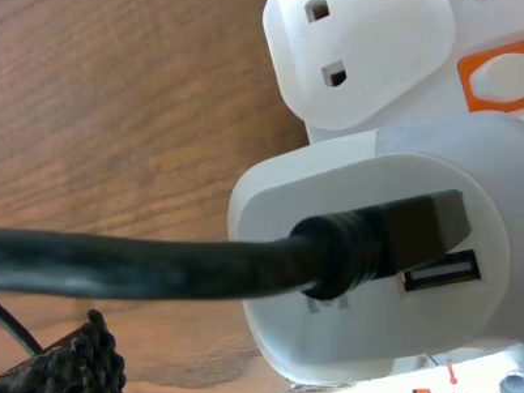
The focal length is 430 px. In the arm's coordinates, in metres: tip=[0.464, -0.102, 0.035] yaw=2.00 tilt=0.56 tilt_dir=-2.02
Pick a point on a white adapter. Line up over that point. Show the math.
White adapter: pixel (503, 299)
Spot straight below the gripper: (311, 347)
Error right in the picture ≈ 0.039 m
Error up in the picture ≈ 0.017 m
Picture right, in the arm's axes = (cos(yaw), sin(yaw)) = (cos(2.00), sin(2.00)) = (-0.416, 0.909)
Picture up, in the arm's axes = (-sin(yaw), cos(yaw)) = (-0.909, -0.416)
Move = error right * picture right + error up * picture up = 0.039 * (-0.416, 0.909) + 0.017 * (-0.909, -0.416) = (-0.032, 0.028) m
Goal = tip + move = (0.464, -0.102) + (-0.032, 0.028) = (0.432, -0.074) m
Distance to move = sqrt((-0.032)^2 + 0.028^2) = 0.043 m
Lined up to begin with (within 0.02 m)? 0.043 >= 0.02, so no
